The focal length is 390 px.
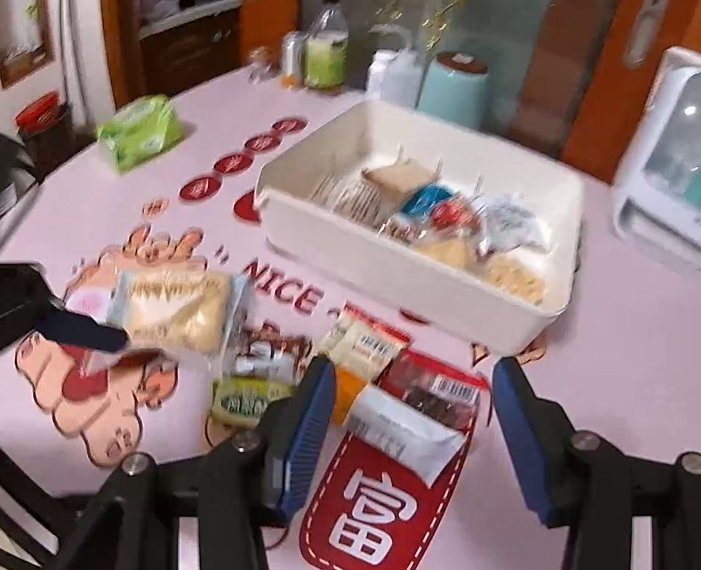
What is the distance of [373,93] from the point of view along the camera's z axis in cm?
64.8

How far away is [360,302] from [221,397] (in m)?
0.16

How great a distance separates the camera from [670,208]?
0.37 m

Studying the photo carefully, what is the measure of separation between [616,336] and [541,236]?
0.16m

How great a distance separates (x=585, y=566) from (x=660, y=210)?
52.5cm

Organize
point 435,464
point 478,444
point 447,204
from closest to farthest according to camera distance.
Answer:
point 435,464 < point 478,444 < point 447,204

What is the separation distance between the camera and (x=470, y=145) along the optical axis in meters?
0.46

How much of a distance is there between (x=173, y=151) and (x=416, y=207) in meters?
0.39

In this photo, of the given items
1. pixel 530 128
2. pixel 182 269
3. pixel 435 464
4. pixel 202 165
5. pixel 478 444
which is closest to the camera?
pixel 435 464

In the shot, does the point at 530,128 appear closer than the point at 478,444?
No

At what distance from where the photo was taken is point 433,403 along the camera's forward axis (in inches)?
12.29

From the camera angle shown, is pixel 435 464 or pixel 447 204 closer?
pixel 435 464

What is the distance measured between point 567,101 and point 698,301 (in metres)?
0.41

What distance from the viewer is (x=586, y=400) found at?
0.31 meters

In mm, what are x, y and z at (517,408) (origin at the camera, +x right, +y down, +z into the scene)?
(41, 32, 87)

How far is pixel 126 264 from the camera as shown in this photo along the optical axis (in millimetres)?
397

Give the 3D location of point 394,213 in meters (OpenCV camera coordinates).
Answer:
(0.049, -0.081, 0.433)

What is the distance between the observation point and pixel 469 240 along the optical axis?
0.39 meters

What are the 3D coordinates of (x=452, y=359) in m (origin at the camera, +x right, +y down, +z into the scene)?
(0.092, 0.069, 0.345)

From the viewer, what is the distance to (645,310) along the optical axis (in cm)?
38.4

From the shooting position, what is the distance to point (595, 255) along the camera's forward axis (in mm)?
443

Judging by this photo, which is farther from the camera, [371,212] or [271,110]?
[271,110]

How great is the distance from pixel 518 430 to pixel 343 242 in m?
0.27
